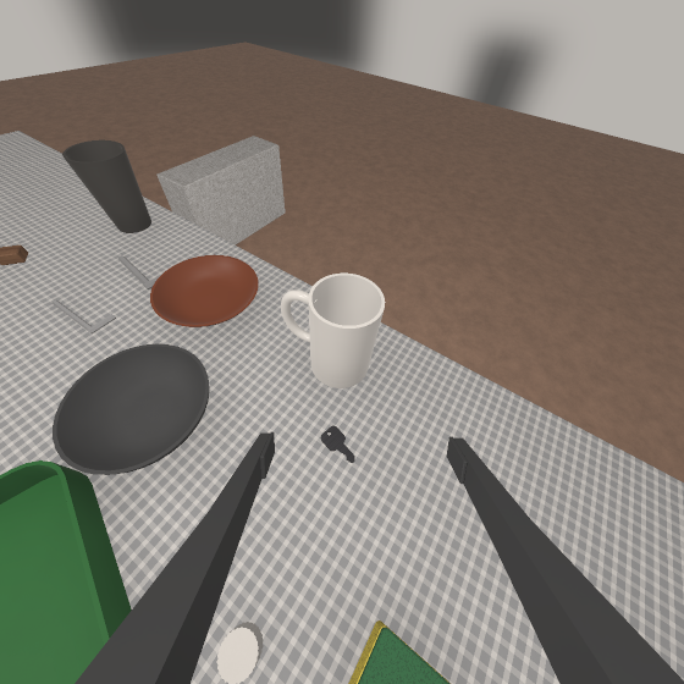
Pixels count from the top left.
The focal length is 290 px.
Which of the mug at pixel 334,341 and the hex key at pixel 81,320 is the camera farther from? hex key
Is the cup at pixel 110,182 less than 300 millimetres out from the lens? nope
distance camera the cap at pixel 240,652
Give it in mm. Number only. 181
Which one is closer up, the surface at 436,506 or the surface at 7,255? surface at 436,506
Which is farther from the spot the photo was taken from, the surface at 406,349 or the surface at 594,407? surface at 594,407
what is distance between the hex key at pixel 81,320 and the mug at pixel 334,341
Give it in mm. Number only. 309
Is the surface at 16,364 further back in the scene than the surface at 481,208? nope
